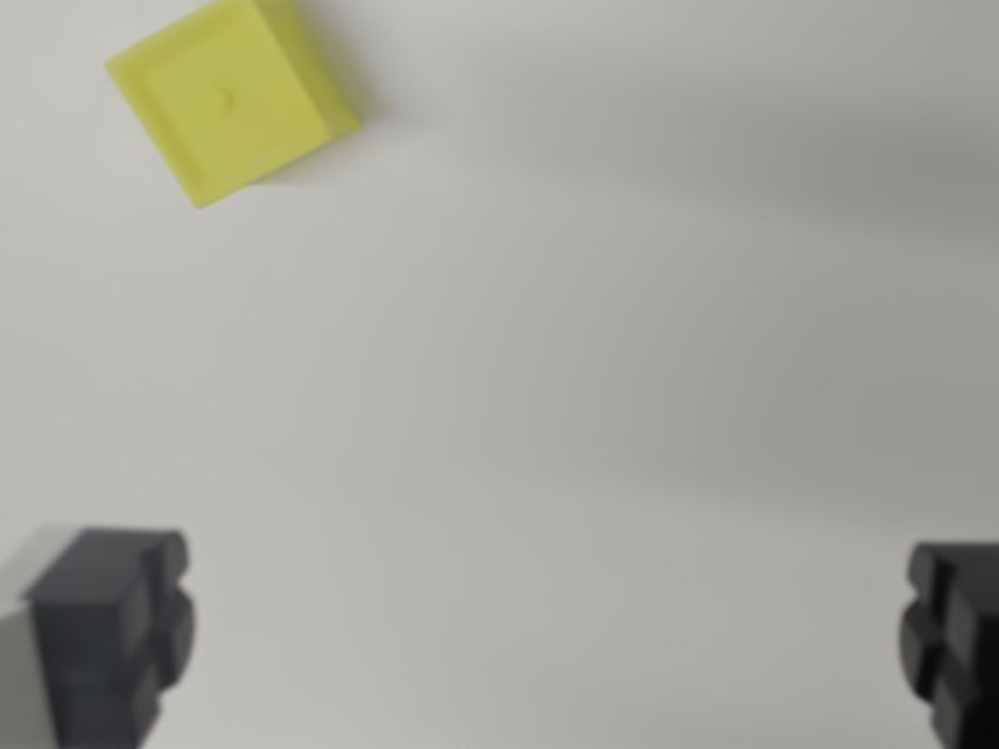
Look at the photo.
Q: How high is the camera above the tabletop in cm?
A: roughly 36.4 cm
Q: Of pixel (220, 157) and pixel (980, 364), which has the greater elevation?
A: pixel (220, 157)
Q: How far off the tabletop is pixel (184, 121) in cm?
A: roughly 5.0 cm
